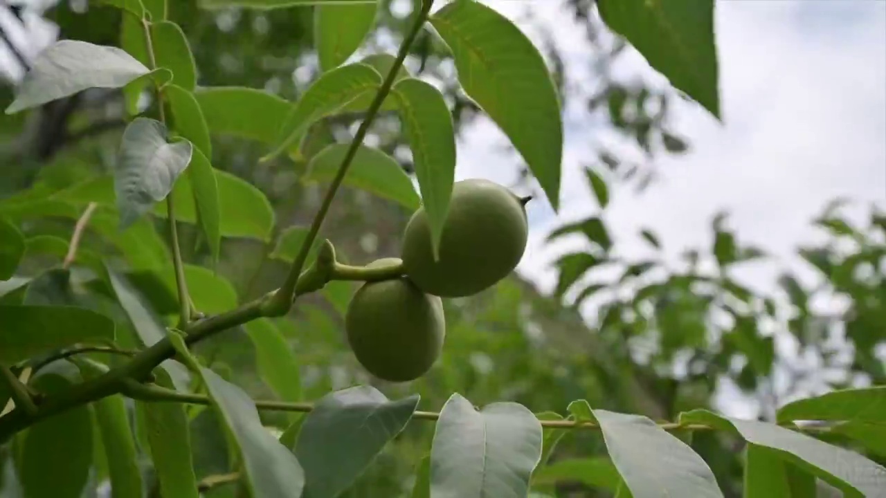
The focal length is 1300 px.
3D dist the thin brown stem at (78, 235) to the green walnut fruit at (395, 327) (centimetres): 18.4
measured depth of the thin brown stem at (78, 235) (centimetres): 63.0
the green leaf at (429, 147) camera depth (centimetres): 47.8
